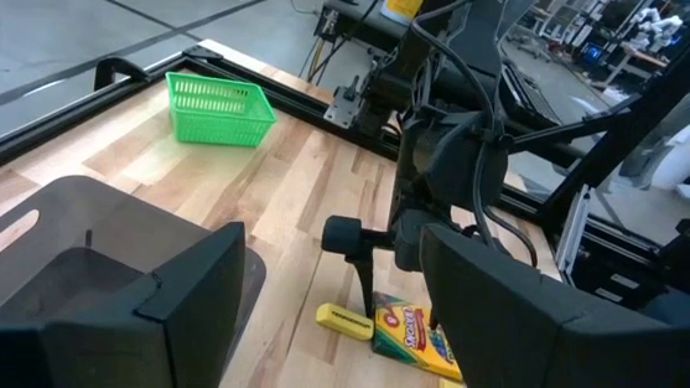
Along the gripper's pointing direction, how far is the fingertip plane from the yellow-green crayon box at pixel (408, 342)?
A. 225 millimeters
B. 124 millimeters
A

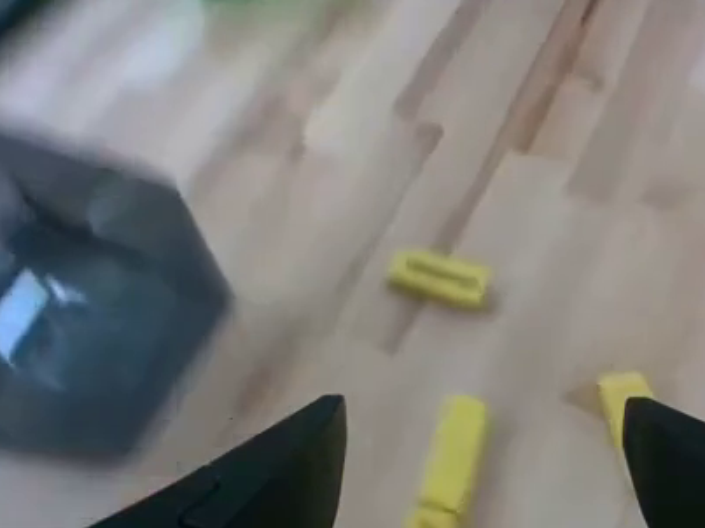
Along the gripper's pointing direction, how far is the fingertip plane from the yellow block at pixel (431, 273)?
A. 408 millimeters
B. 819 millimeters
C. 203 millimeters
C

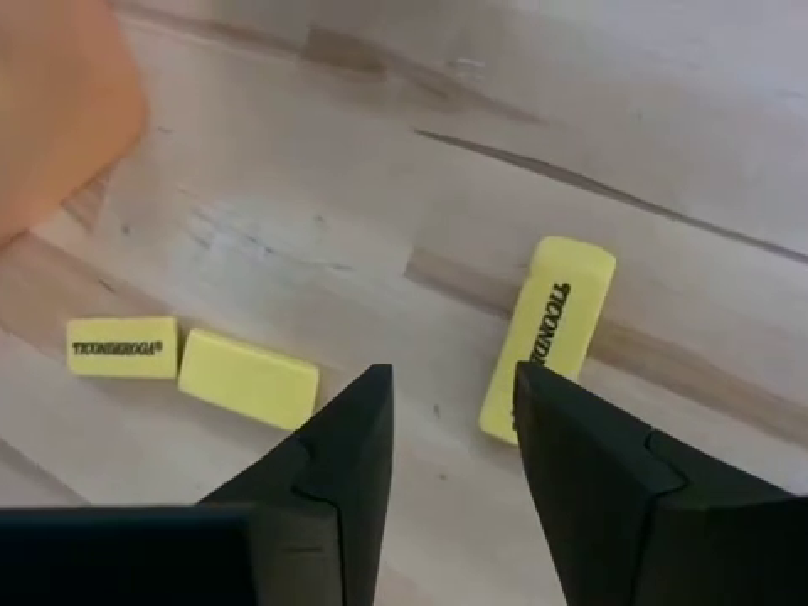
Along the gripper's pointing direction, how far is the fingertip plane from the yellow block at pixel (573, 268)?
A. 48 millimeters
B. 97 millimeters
A

